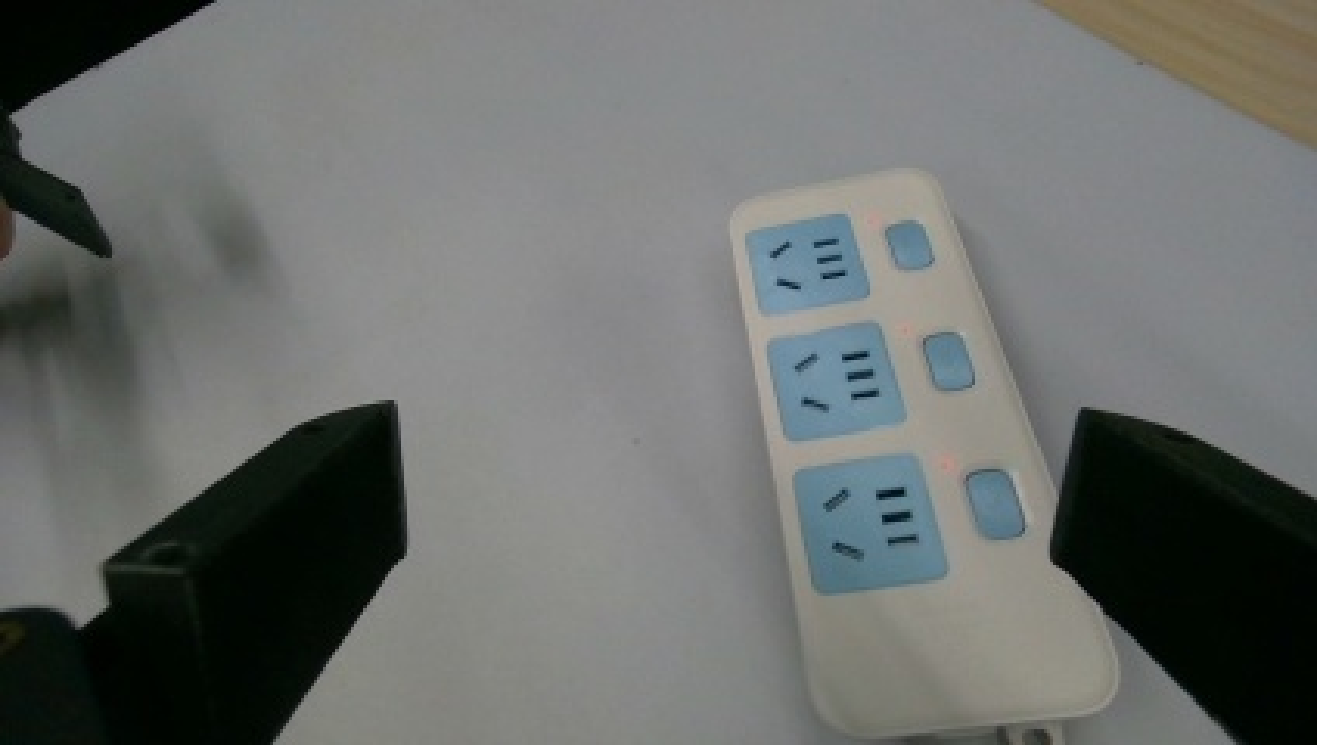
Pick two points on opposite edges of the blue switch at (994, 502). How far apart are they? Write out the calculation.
Physical span: about 1.8 cm
Edge pixels: (984, 469), (1006, 537)
Span in pixels = sqrt((1006 - 984)^2 + (537 - 469)^2) = 71 px
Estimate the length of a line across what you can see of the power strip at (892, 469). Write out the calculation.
Physical span: about 6.8 cm
Edge pixels: (777, 489), (1035, 445)
Span in pixels = sqrt((1035 - 777)^2 + (489 - 445)^2) = 262 px
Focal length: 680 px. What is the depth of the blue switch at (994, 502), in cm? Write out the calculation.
Distance = focal length * physical span / span in pixels = 680 * 1.8 / 71 = 17.2 cm
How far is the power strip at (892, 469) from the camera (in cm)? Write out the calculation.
Distance = focal length * physical span / span in pixels = 680 * 6.8 / 262 = 17.6 cm
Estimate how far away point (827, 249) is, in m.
0.215
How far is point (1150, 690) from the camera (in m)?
0.171
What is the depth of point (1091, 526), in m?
0.086
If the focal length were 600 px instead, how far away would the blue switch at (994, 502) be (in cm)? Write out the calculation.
Distance = focal length * physical span / span in pixels = 600 * 1.8 / 71 = 15.2 cm
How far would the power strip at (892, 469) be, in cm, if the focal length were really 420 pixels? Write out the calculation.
Distance = focal length * physical span / span in pixels = 420 * 6.8 / 262 = 10.9 cm
